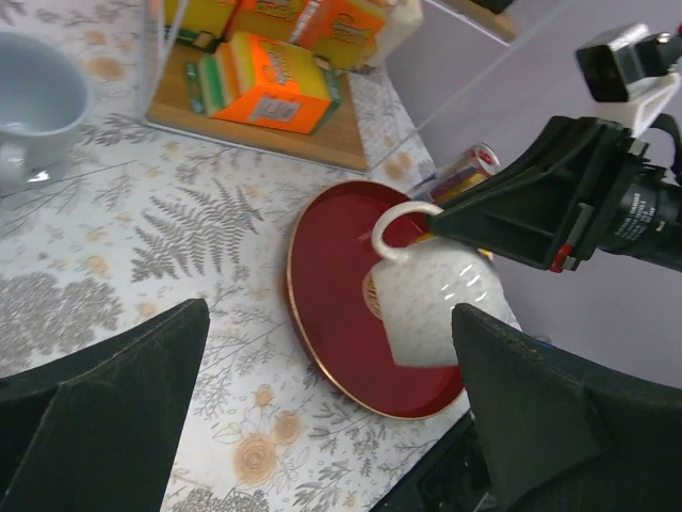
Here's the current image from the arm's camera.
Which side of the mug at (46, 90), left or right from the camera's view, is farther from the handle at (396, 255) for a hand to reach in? Left.
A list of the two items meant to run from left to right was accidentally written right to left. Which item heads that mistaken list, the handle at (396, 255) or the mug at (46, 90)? The handle.
